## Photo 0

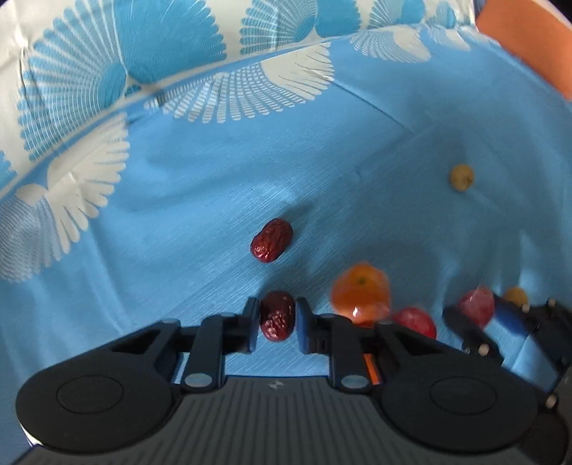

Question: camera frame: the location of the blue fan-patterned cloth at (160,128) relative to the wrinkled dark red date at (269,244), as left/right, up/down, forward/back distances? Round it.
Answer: 0.12m left, 0.12m up, 0.07m forward

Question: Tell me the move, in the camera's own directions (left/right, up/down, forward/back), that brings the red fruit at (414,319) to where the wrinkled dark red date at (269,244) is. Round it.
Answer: 0.08m left, 0.04m up, 0.04m forward

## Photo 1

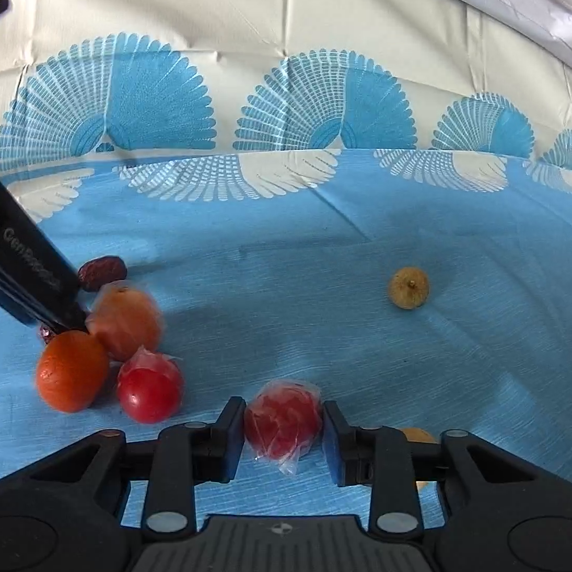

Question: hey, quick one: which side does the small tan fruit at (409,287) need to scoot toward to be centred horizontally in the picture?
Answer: left

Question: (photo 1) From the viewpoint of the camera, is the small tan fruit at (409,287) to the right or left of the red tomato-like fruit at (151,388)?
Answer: right

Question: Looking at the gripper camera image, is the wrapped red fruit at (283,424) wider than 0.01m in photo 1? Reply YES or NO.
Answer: YES

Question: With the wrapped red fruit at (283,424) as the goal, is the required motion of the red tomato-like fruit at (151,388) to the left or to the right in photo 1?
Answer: right

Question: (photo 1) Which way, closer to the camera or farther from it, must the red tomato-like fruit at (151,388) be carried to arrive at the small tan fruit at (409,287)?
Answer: farther

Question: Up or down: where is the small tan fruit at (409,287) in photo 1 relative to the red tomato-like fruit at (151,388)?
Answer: up

